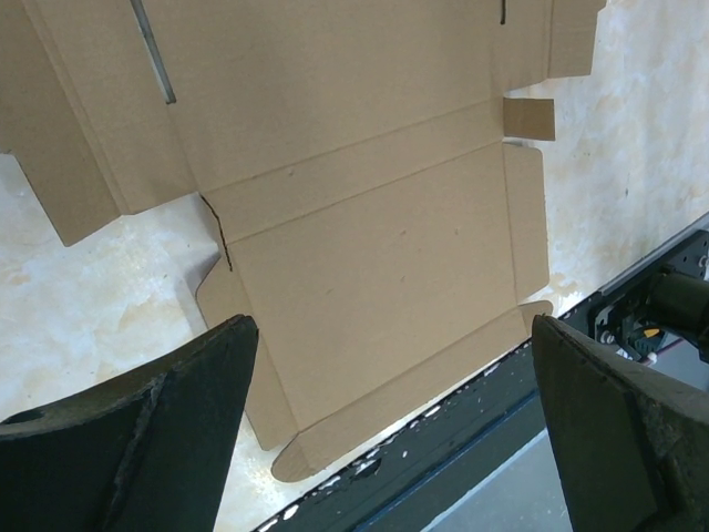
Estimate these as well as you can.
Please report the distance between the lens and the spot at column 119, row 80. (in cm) 20.2cm.
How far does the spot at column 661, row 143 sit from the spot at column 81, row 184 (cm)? 44.9cm.
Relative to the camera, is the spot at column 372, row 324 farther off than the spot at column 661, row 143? No.
